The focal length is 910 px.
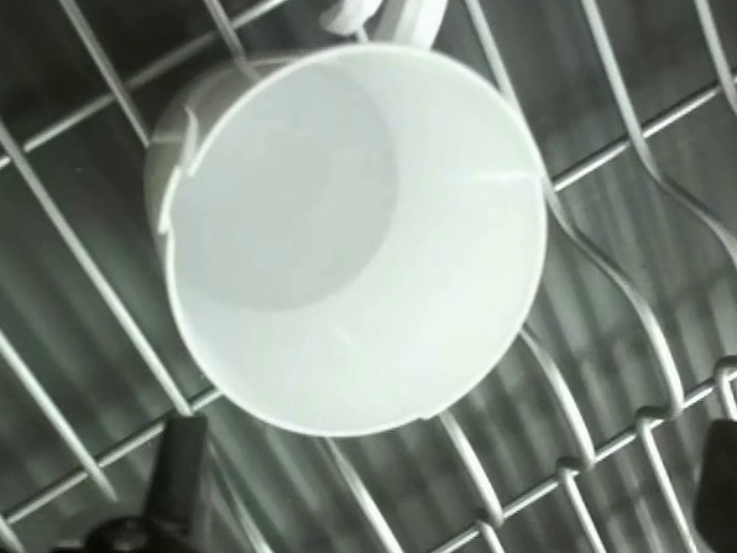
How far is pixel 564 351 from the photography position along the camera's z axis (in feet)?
1.018

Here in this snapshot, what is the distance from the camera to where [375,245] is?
249 millimetres

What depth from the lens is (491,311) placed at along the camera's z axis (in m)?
0.194

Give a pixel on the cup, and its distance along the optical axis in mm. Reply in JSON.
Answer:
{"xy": [353, 251], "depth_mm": 250}

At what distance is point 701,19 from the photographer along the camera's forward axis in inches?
10.96

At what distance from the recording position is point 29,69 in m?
0.224

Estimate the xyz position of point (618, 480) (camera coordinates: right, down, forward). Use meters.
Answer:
(0.090, 0.074, 0.331)

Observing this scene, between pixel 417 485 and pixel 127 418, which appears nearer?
pixel 127 418

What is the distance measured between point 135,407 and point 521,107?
0.145 m

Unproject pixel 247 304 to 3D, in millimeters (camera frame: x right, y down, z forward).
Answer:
(-33, 8, 243)

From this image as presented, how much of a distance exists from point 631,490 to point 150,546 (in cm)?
25.9

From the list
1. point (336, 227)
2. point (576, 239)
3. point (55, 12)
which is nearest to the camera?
point (55, 12)

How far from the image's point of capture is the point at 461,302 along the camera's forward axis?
206 mm

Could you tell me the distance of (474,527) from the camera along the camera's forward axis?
31.8 centimetres

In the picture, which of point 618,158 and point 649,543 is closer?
point 618,158

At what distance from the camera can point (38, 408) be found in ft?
0.830

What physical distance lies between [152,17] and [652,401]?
0.697ft

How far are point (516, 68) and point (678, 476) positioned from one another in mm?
164
